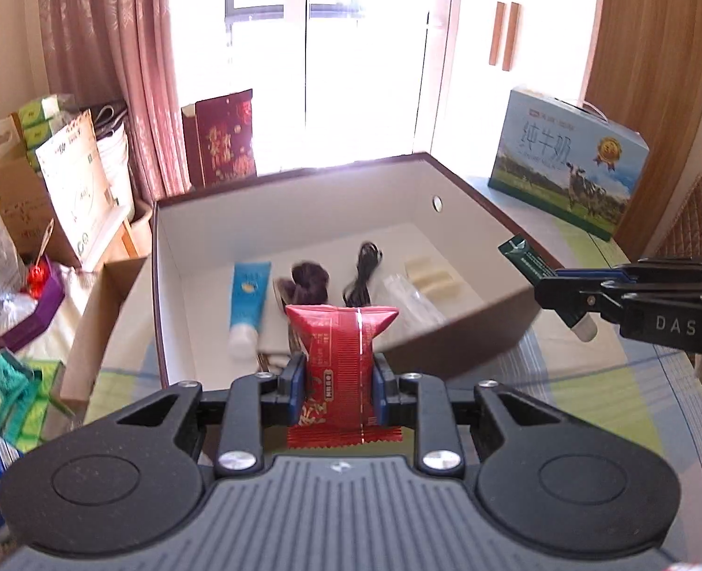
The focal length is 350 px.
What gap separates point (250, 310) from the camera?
356mm

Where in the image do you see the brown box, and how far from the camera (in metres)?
[469,327], 0.251 metres

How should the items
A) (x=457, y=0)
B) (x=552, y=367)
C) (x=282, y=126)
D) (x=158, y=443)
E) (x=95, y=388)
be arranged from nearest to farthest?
(x=158, y=443)
(x=95, y=388)
(x=552, y=367)
(x=457, y=0)
(x=282, y=126)

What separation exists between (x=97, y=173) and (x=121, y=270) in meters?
0.653

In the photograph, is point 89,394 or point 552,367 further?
point 89,394

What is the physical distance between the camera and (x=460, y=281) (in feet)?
1.400

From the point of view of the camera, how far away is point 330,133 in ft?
5.570

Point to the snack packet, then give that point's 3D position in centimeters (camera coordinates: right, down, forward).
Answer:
(342, 371), at (-0.3, 3.2, 12.7)

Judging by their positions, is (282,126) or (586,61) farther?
(282,126)

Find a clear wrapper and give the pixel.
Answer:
[408,301]

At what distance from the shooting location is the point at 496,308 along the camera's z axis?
0.828 ft

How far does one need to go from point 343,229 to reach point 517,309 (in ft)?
0.861

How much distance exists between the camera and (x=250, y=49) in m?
1.384

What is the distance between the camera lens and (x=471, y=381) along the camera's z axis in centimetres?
33.7

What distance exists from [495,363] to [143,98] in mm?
1532

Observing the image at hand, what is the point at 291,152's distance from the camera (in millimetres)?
1755

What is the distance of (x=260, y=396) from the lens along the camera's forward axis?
0.089 meters

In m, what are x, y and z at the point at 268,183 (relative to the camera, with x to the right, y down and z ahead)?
(-0.092, -0.114, 0.372)

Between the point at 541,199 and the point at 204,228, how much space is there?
587mm

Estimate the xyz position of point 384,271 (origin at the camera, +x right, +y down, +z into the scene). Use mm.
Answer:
(42, -17, 437)
